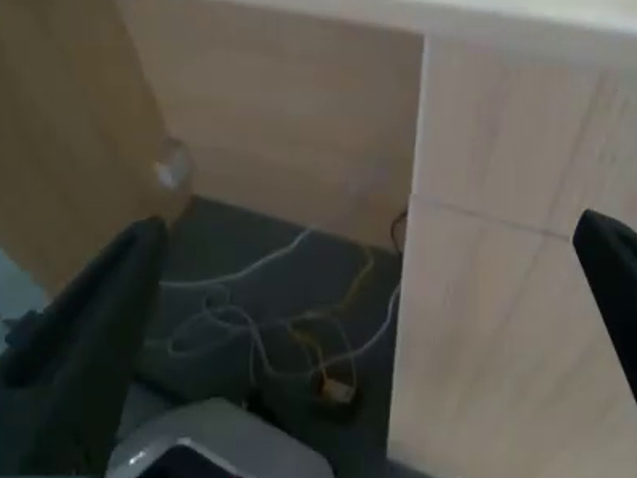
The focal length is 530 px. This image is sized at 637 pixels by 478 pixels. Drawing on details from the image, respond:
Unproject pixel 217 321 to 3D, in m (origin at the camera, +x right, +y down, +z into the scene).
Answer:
(-0.244, 0.203, 1.283)

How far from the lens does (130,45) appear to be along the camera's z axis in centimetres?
114.3

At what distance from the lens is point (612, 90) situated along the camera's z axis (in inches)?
10.17

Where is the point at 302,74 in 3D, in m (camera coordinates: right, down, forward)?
(-0.028, -0.299, 0.964)

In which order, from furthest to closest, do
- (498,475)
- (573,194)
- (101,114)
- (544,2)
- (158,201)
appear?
(158,201) > (101,114) > (498,475) > (573,194) > (544,2)

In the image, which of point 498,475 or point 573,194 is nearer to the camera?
point 573,194

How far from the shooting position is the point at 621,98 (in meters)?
0.259

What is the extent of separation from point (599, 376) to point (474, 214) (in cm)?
27.3

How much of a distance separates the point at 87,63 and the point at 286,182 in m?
0.478

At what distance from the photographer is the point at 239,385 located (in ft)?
3.930

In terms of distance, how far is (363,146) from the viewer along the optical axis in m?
1.046

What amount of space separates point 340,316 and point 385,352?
138mm

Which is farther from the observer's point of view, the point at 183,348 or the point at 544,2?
the point at 183,348

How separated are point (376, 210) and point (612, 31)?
0.937 meters

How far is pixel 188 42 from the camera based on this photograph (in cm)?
102.8

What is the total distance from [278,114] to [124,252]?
100.5 centimetres

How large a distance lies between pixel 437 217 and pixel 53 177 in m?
0.914

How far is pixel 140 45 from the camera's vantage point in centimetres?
109.2

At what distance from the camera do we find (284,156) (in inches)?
46.33

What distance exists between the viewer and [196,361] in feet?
4.075

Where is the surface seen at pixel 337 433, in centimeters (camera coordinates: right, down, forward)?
(4.3, 41.9, 111.2)

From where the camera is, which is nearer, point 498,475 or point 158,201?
point 498,475

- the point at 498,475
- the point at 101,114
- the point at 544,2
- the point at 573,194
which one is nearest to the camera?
the point at 544,2
